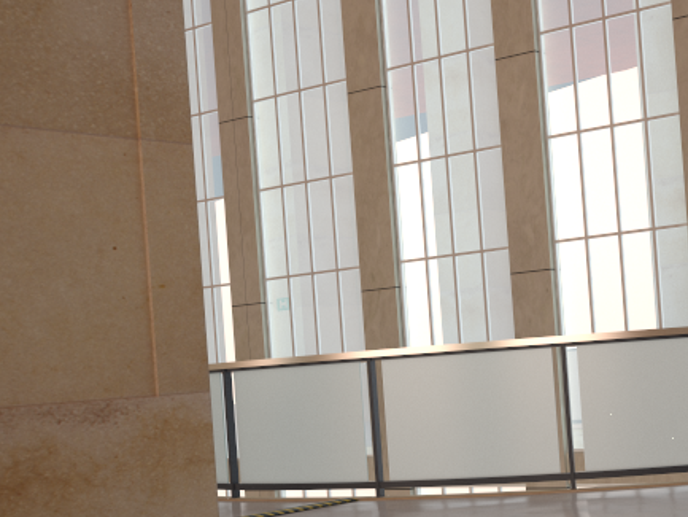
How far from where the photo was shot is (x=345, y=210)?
83.6 ft

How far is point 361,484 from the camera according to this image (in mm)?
16783

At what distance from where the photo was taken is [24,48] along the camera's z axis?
11003 mm

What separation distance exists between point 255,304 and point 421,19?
20.6 feet

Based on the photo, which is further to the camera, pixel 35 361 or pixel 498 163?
pixel 498 163

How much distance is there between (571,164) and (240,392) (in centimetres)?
713

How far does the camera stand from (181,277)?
11.8 m

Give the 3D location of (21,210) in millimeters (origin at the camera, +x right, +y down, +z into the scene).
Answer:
(-2363, -339, 10818)

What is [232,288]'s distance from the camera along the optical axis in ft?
89.3

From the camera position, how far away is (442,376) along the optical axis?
16.3m

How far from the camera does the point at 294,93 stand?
86.4ft

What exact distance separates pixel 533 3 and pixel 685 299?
546 centimetres

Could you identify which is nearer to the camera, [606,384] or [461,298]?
[606,384]

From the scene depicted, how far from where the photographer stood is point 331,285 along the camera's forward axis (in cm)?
2570

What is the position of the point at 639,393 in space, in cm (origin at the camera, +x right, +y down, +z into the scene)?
(332, 152, 1556)

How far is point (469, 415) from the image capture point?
52.9 ft

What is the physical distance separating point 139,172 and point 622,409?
260 inches

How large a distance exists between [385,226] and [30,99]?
14.0m

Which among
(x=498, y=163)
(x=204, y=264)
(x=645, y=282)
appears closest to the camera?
(x=645, y=282)

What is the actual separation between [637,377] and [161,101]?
659 centimetres

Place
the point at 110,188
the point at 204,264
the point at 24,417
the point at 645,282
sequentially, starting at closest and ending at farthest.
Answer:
the point at 24,417 < the point at 110,188 < the point at 645,282 < the point at 204,264

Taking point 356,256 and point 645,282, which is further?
point 356,256

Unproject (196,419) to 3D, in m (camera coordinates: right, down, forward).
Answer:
(-1.21, 1.33, 11.77)
